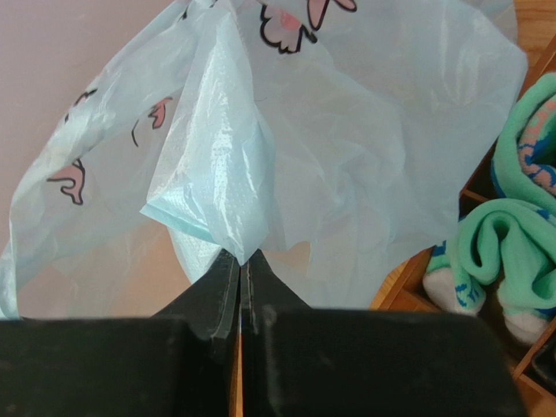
The distance between the lens and point x=475, y=205 is 11 inches.
In this image, the depth of point x=256, y=262 is roughly 5 inches.
In the real scene, point x=256, y=262 and point x=81, y=388 are separated by 3 inches, point to point.
